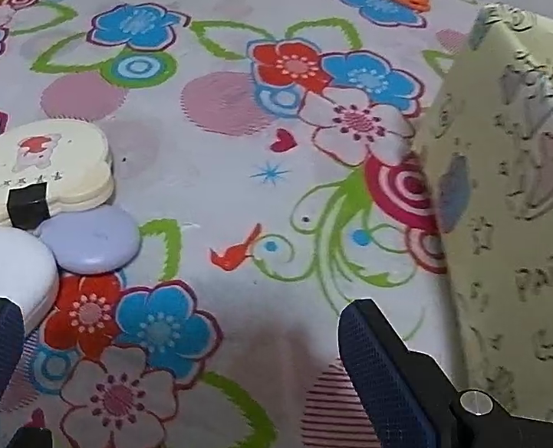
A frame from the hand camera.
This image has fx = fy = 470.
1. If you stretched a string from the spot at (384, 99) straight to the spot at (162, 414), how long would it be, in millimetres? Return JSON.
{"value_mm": 225}
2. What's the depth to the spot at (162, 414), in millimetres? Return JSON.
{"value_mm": 148}
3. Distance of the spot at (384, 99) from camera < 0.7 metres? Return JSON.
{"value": true}
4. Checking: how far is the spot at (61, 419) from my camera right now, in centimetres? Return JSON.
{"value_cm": 13.9}
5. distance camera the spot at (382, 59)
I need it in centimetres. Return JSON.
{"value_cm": 32.3}
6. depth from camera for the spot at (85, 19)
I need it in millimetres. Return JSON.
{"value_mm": 319}
